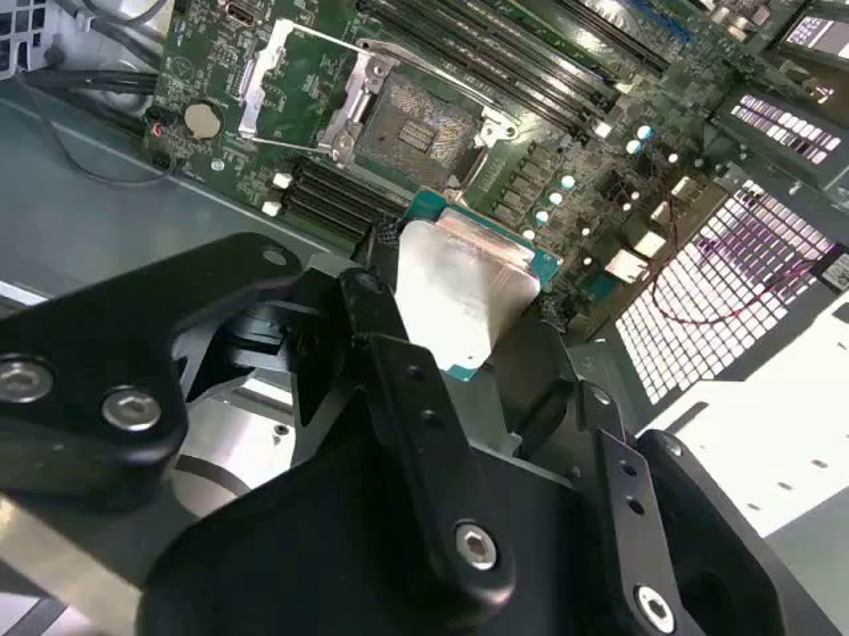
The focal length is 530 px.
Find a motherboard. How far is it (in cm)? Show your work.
Position in the image: (552, 115)
Edges: (149, 152), (702, 152)
Span in pixels = 702 - 149 = 553 px
Physical span: about 33.0 cm
Depth = focal length * physical span / span in pixels = 530 * 33.0 / 553 = 31.6 cm
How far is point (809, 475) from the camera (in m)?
0.50
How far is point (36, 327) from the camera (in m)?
0.07
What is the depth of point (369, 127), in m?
0.30
